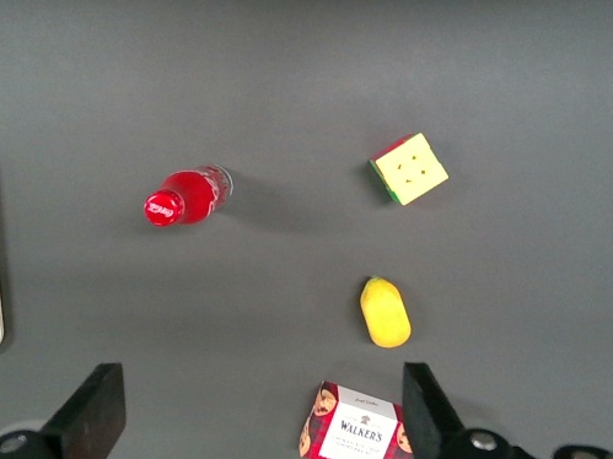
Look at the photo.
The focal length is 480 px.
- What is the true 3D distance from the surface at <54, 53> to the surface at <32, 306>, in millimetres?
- I get 307 mm.
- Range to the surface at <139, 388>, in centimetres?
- The surface at <139, 388> sits about 59.7 cm away.
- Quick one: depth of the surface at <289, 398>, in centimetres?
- About 60.2 cm from the camera.
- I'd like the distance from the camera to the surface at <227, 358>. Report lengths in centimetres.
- 59.1 cm or so.
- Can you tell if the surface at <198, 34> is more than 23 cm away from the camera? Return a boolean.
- True
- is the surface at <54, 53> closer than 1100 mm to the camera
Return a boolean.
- True
